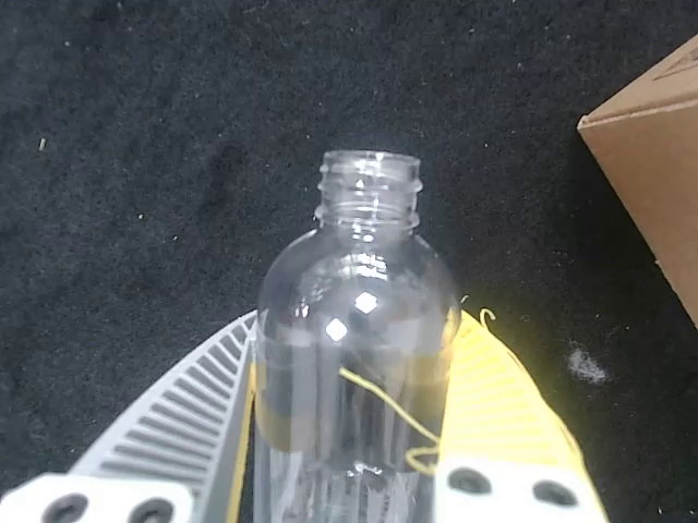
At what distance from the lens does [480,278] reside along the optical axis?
152mm

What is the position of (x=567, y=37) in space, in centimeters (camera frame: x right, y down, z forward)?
(6.7, -6.3, 14.4)

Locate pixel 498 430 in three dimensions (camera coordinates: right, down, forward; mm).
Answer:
(29, 32, 89)

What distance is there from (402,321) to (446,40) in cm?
9.0

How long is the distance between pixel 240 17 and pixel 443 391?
0.114 meters

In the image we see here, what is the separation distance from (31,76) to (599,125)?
0.158 metres

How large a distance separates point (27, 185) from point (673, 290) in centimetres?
19.6

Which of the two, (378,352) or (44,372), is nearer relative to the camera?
(378,352)

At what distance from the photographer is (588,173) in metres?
0.149

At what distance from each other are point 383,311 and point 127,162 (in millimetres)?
92

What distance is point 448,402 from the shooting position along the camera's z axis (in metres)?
0.099

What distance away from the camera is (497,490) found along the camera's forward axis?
0.072 meters

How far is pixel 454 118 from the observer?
14.6 centimetres

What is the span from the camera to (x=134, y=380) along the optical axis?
15.1 centimetres

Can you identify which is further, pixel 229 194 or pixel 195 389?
pixel 229 194

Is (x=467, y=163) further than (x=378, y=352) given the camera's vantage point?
Yes

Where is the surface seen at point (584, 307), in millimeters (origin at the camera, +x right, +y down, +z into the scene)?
(77, 16, 154)

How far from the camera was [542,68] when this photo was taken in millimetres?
145

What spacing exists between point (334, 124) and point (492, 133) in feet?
0.154

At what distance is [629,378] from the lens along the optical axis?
6.21 inches

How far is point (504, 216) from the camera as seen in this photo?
0.150m
